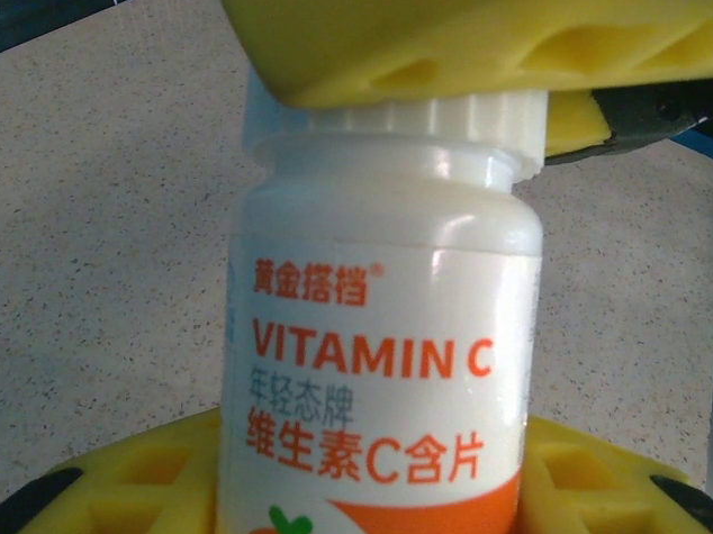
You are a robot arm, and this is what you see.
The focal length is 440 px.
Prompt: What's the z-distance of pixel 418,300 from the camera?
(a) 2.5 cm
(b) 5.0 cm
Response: b

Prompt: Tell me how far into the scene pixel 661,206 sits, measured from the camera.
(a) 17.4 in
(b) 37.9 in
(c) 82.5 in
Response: a

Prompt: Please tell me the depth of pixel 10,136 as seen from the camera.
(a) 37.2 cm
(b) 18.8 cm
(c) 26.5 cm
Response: a

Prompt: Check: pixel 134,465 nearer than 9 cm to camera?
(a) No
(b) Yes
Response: b

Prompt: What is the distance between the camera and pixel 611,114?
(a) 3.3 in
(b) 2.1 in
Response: a

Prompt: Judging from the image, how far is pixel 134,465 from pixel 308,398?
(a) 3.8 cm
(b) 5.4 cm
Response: a

